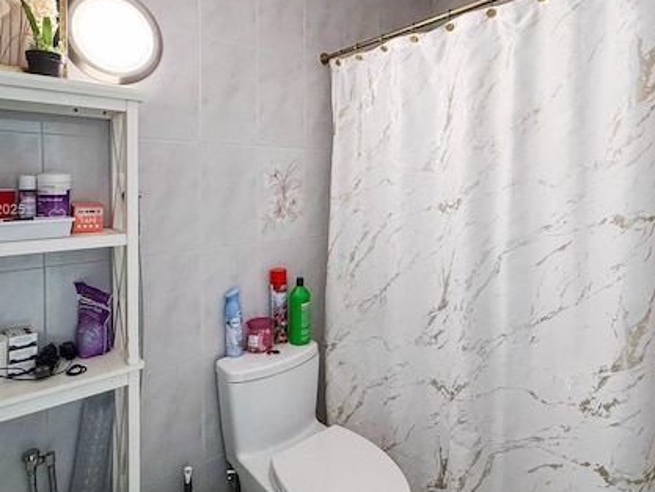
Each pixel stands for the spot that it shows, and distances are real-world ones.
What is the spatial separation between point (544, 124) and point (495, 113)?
0.14 meters

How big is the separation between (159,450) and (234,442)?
0.23m

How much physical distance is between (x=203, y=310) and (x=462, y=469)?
95cm

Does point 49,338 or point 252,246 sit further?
point 252,246

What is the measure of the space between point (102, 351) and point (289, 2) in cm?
133

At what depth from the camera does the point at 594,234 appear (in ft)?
3.58

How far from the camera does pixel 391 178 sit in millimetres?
1527

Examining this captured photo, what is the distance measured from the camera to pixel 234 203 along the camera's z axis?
59.0 inches

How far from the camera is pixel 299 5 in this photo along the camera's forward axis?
160cm

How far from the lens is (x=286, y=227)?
1663 mm

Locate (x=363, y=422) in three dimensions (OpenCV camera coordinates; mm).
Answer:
(136, 651, 1707)

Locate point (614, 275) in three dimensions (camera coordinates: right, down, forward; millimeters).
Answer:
(690, 67, 1064)

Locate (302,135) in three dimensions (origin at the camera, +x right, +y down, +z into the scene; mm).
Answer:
(-97, -433, 1676)

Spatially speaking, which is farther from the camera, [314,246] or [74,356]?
[314,246]

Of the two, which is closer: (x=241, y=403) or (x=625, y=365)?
(x=625, y=365)

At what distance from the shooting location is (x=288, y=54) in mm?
1588

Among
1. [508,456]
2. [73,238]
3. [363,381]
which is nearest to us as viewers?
[73,238]

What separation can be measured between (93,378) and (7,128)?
0.64 m

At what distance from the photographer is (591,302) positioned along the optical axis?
1.11 metres

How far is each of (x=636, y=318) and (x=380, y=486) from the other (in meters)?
0.80

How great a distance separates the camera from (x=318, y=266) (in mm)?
1800

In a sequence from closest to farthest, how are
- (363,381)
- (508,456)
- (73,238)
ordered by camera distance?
1. (73,238)
2. (508,456)
3. (363,381)

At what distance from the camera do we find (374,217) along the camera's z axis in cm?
159
